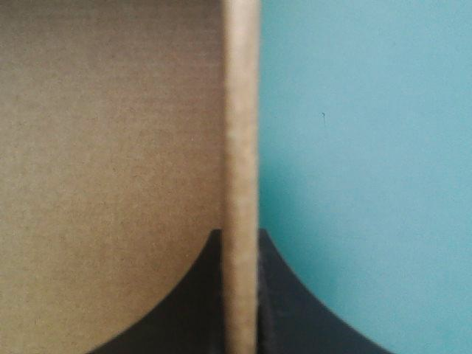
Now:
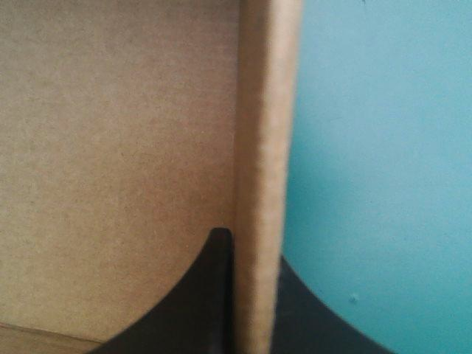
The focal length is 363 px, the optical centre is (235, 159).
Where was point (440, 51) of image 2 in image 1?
[369, 150]
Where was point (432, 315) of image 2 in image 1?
hidden
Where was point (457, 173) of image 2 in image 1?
[379, 231]
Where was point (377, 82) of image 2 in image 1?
[329, 165]
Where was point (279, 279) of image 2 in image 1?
on the gripper
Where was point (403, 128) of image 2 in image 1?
[343, 196]
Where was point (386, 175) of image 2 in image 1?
[331, 227]
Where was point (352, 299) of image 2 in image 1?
hidden
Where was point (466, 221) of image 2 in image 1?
[385, 267]
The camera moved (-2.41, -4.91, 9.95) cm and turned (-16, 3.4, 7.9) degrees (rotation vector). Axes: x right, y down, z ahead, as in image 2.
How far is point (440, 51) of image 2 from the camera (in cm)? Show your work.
Same point in image 1: (369, 150)
Lens distortion: small
With the camera's turn undone = (369, 150) rotated by (16, -3.4, -7.9) degrees = (342, 29)
Disparity in x = 342 − 440 = -98 px
Pixels from centre = 342 − 235 = 107 px
Depth = (focal length × move right − pixels from centre × move ahead) ÷ disparity = (363 × (-2.41) − 107 × 9.95) ÷ (-98) = (-874.83 − 1064.65) ÷ (-98) = -1939.48 ÷ (-98) = 19.8 cm
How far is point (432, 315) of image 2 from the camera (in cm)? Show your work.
Same point in image 1: hidden, so can't triangulate
Estimated depth ≈ 21.2 cm
